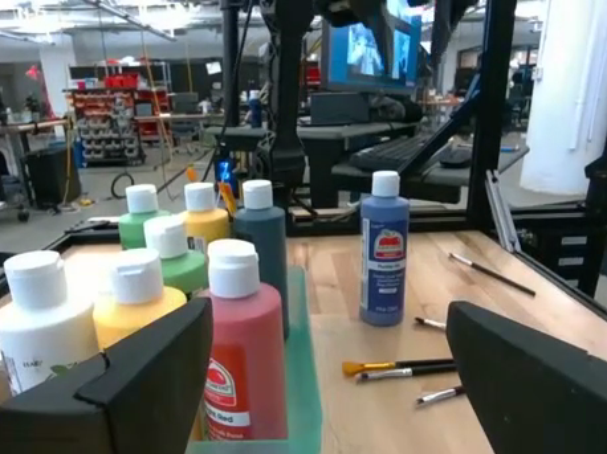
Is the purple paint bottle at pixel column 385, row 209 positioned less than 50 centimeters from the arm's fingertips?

Yes.

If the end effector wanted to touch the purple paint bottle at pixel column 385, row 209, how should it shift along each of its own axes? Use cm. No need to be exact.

8 right, 6 down and 32 forward

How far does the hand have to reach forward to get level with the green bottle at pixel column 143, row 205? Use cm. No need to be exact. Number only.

32

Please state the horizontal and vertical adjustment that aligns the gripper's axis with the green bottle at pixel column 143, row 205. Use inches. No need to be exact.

6 left and 2 down

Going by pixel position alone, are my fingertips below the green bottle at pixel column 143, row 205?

Yes.

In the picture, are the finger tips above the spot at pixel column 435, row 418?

Yes.

